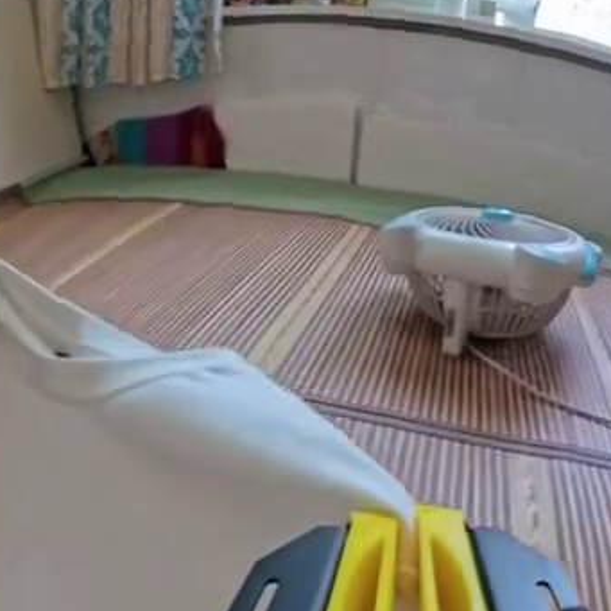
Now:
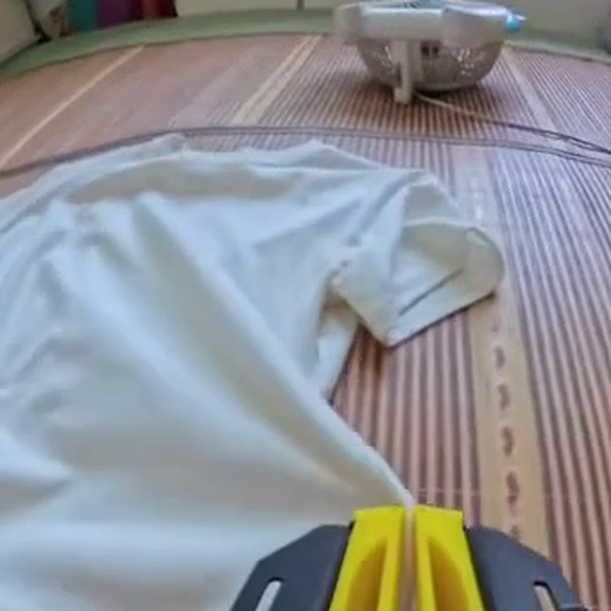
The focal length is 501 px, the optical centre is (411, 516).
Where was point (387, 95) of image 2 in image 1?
[435, 340]
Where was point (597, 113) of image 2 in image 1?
out of view
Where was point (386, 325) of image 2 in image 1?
out of view
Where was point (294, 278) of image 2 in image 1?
out of view
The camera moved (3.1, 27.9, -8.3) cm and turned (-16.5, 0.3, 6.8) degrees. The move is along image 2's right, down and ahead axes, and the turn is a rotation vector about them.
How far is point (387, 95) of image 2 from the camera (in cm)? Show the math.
Same point in image 1: (435, 340)
Lens distortion: too large to triangulate
Estimated depth: about 68.5 cm
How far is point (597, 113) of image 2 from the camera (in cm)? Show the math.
Same point in image 1: out of view, so can't triangulate
Estimated depth: about 71.0 cm
